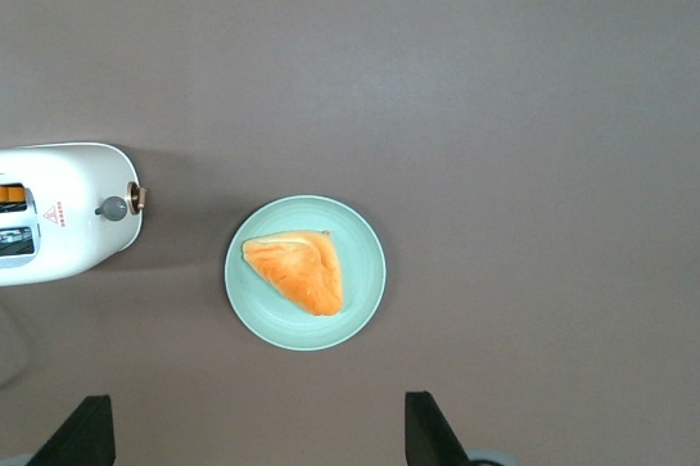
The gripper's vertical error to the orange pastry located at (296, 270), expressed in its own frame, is 0.063 m down.
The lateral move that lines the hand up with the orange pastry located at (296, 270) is 0.009 m to the right.
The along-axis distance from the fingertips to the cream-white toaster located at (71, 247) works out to 0.312 m.
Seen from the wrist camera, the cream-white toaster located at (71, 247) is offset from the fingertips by 0.203 m to the left.
